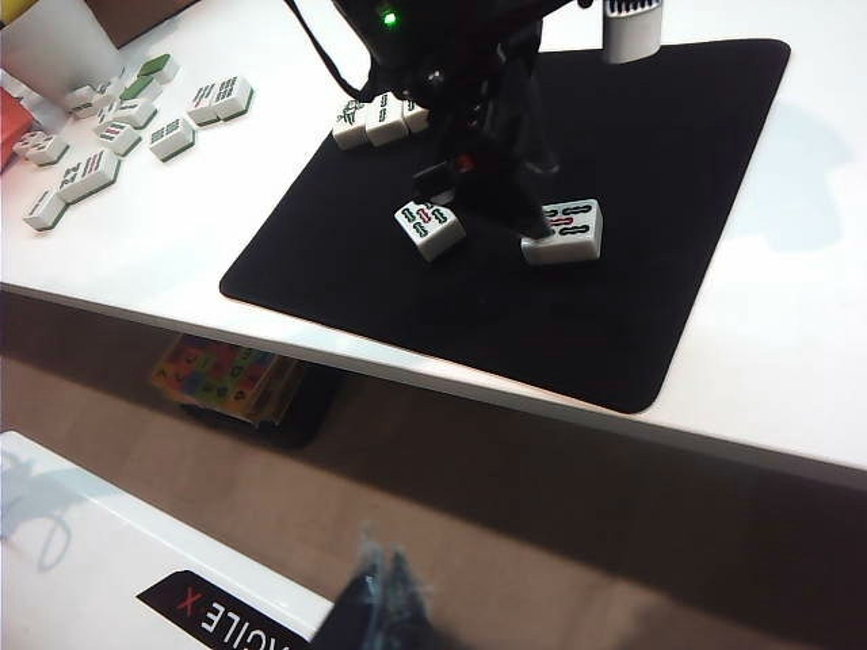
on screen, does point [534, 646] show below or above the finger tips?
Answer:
below
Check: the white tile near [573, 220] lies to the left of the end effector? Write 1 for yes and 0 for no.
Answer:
0
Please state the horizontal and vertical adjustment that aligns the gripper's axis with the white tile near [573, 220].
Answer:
3.2 inches right, then 2.2 inches down
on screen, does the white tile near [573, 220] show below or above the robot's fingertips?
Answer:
above
